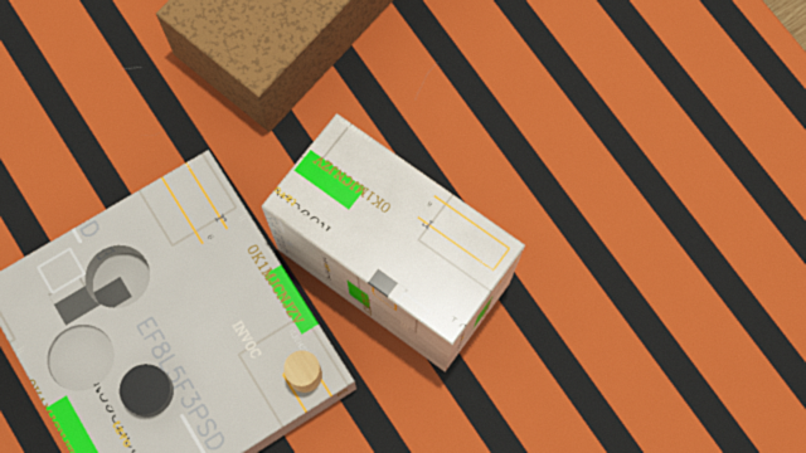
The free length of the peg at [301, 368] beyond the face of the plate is 0.023 meters.
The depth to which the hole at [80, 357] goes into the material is 0.004 meters.
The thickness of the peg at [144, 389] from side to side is 0.025 meters.
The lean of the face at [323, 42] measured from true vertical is 0 deg.
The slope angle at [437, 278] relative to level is 0 deg.
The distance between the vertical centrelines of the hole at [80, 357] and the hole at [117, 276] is 0.045 meters.
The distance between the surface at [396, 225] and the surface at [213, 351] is 0.120 meters.
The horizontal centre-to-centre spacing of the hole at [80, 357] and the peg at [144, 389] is 0.040 meters.
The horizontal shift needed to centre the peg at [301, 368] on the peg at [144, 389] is 0.079 meters.
